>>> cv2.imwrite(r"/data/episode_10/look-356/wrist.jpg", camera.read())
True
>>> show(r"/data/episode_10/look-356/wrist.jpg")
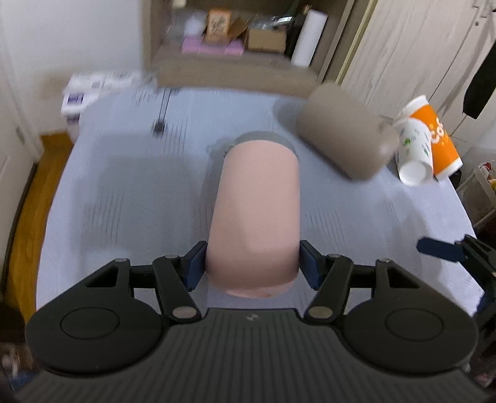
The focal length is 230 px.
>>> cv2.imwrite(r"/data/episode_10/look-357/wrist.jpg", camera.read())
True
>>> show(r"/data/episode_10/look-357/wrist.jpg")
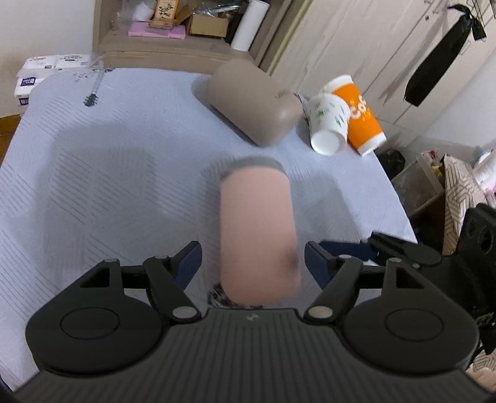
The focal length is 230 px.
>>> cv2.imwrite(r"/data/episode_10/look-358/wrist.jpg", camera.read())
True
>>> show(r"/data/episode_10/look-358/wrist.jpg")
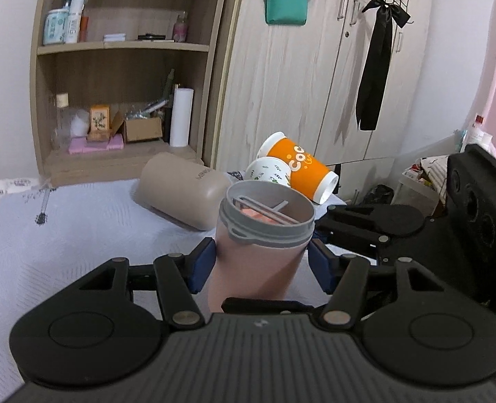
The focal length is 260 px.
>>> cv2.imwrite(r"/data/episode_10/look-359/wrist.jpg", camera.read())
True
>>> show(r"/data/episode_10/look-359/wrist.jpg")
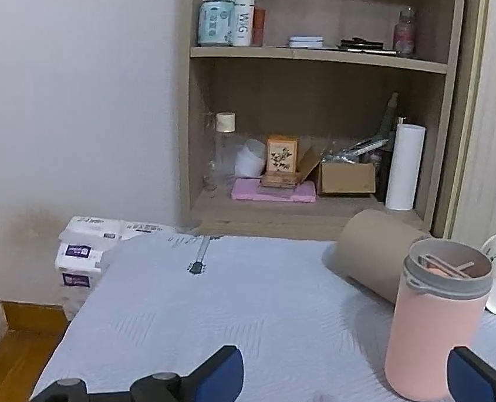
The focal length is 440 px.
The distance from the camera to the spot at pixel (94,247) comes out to 981 mm.
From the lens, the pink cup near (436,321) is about 252 mm away.
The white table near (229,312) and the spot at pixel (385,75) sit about 795 mm from each other.
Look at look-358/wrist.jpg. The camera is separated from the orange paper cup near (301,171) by 422 mm.
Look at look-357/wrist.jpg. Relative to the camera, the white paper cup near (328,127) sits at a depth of 300 mm.
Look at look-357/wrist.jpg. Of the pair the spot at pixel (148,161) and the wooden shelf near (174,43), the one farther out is the wooden shelf near (174,43).
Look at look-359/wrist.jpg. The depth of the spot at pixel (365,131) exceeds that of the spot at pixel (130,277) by 586 mm.
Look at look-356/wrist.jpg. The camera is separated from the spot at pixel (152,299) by 138 mm.
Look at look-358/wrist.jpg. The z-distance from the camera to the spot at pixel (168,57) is 782 mm.
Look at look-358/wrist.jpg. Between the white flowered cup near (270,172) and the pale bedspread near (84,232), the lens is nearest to the pale bedspread.
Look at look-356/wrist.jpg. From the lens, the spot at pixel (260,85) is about 561 mm away.
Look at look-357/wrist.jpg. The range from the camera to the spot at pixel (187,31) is 580 mm.
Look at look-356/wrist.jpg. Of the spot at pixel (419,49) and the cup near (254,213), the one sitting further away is the spot at pixel (419,49).
